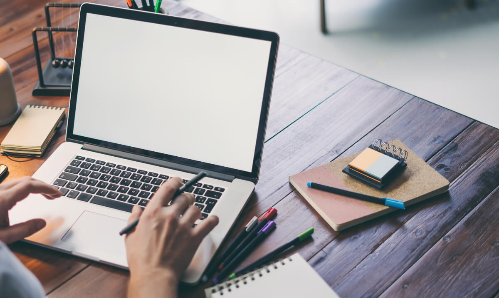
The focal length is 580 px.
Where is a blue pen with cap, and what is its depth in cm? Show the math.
Position in the image: (356, 195)
Endpoints: (307, 184), (404, 206)
Apparent size = √((404 - 307)² + (206 - 184)²) = 99 px
Real size ≈ 14.5 cm
Depth = focal length · real size / apparent size = 580 · 14.5 / 99 = 84.9 cm
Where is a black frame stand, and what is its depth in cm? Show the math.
Position in the image: (52, 72)
Endpoints: (52, 95), (55, 3)
Apparent size = √((55 - 52)² + (95 - 3)²) = 92 px
Real size ≈ 17.4 cm
Depth = focal length · real size / apparent size = 580 · 17.4 / 92 = 109.7 cm
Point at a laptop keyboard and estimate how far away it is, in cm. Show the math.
Position in the image: (124, 185)
Endpoints: (57, 178), (220, 197)
Apparent size = √((220 - 57)² + (197 - 178)²) = 164 px
Real size ≈ 24.5 cm
Depth = focal length · real size / apparent size = 580 · 24.5 / 164 = 86.6 cm
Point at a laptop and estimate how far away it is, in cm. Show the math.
Position in the image: (154, 129)
Endpoints: (55, 249), (237, 27)
Apparent size = √((237 - 55)² + (249 - 27)²) = 287 px
Real size ≈ 43.0 cm
Depth = focal length · real size / apparent size = 580 · 43.0 / 287 = 86.9 cm
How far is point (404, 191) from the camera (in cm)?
84.8
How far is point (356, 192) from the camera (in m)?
0.853
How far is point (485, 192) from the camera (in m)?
0.856
